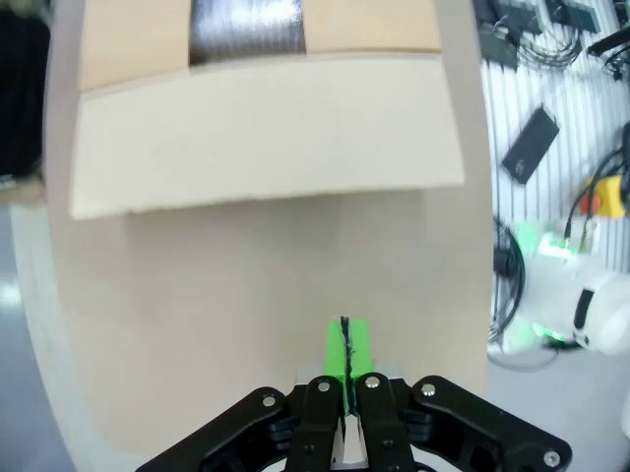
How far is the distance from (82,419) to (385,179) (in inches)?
75.66

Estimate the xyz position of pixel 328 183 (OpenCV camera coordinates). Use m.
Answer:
(0.012, -0.043, 0.270)

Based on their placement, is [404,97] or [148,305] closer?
[404,97]

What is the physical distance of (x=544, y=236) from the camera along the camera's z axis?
1.801ft

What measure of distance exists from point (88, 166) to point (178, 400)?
335 millimetres

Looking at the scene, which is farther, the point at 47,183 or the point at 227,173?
the point at 47,183

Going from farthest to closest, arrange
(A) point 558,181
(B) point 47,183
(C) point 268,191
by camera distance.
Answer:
(A) point 558,181 → (B) point 47,183 → (C) point 268,191

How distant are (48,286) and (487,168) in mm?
1737

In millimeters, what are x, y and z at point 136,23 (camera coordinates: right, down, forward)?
(-173, -212, 274)

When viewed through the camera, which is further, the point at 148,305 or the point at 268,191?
the point at 148,305

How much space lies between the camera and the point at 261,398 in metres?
0.103

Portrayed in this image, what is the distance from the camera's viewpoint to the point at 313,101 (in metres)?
0.278

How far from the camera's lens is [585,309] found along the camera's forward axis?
0.377m

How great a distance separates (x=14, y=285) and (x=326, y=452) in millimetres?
1954

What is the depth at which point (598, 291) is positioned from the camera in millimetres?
368

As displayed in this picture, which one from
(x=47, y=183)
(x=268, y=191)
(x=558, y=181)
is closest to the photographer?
(x=268, y=191)

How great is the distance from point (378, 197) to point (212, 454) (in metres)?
0.360

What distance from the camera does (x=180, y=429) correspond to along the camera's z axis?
1.457ft

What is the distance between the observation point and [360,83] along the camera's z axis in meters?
0.280

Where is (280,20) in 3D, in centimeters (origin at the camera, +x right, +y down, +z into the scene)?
(-3.3, -22.5, 31.7)

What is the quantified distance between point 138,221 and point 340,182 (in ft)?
0.910

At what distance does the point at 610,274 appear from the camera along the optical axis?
37.1cm

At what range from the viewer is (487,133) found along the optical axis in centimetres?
39.9
